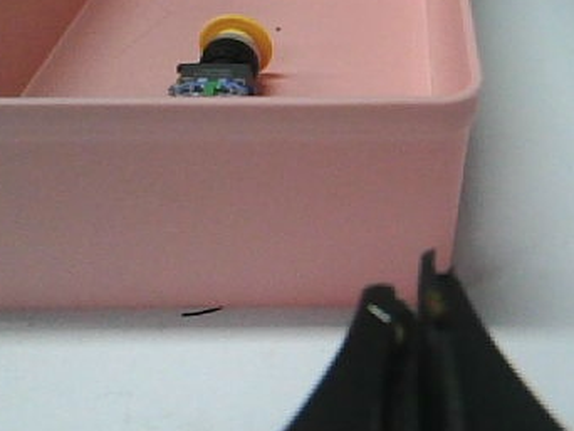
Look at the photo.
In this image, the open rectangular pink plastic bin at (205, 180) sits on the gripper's left.
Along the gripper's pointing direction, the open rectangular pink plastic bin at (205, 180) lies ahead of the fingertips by 0.153 m.
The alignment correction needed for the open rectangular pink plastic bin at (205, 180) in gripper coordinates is 0.069 m left and 0.045 m down.
